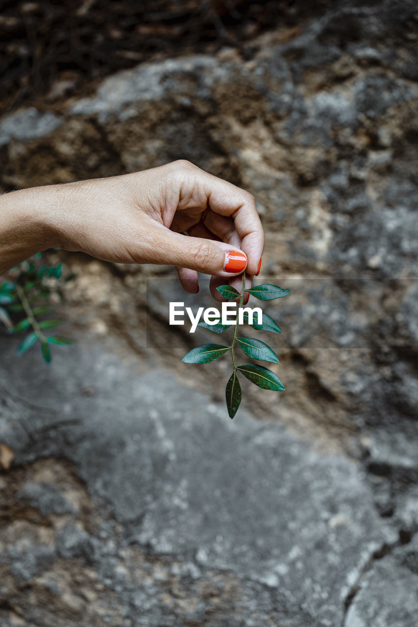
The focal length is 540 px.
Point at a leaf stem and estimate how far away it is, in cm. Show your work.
Position in the image: (236, 324)
Endpoints: (233, 370), (243, 272)
Apparent size = √((243 − 233)² + (370 − 272)²) = 99 px
Actual size ≈ 6.3 cm
Depth = focal length × actual size / apparent size = 540 × 6.3 / 99 = 34.4 cm
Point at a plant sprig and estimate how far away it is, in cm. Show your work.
Position in the image: (245, 345)
Endpoints: (231, 418), (243, 273)
Apparent size = √((243 − 231)² + (418 − 273)²) = 145 px
Actual size ≈ 9.0 cm
Depth = focal length × actual size / apparent size = 540 × 9.0 / 145 = 33.5 cm
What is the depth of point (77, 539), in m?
0.492
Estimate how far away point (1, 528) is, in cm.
49.9
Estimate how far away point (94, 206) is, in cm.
36.6
